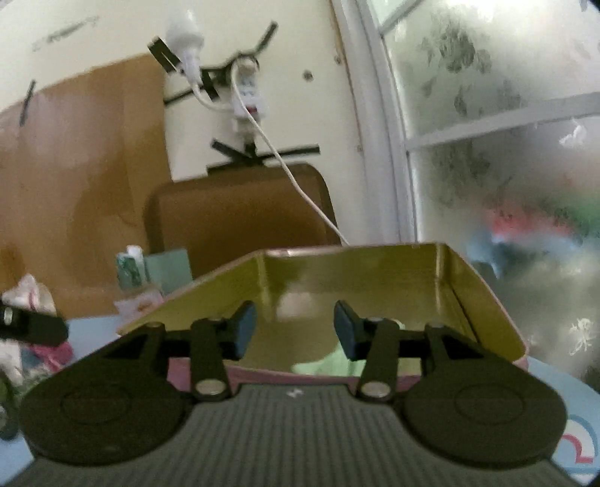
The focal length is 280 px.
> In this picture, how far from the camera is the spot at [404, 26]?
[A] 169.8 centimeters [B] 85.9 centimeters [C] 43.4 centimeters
[C]
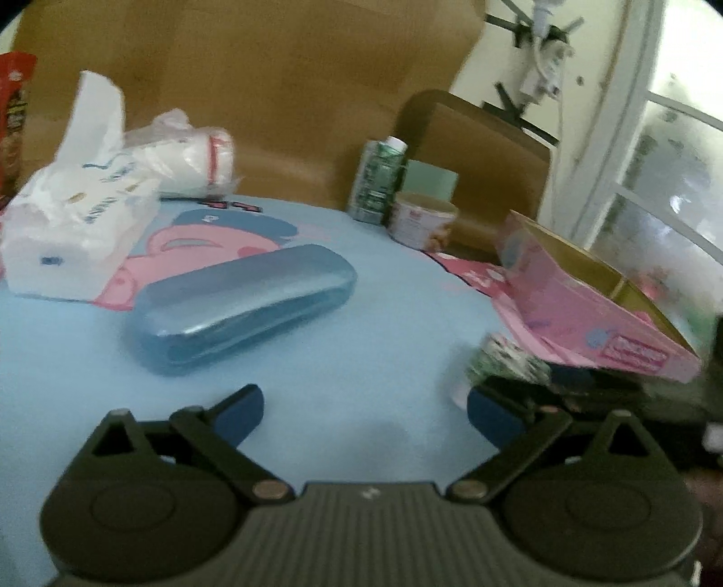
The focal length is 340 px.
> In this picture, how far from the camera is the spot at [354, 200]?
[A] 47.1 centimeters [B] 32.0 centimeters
[A]
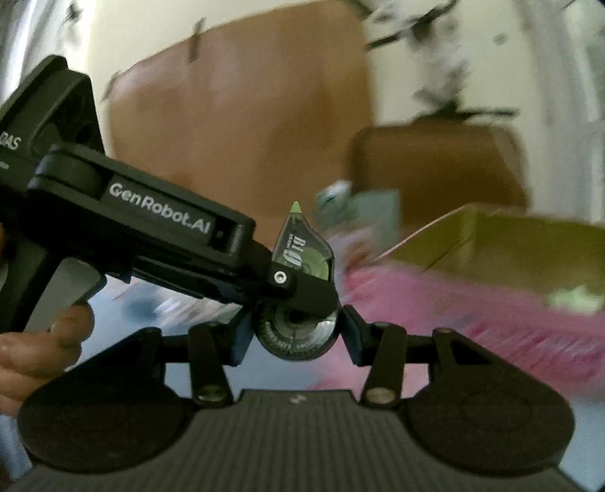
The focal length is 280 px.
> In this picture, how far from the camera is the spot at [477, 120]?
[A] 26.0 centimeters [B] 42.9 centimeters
[B]
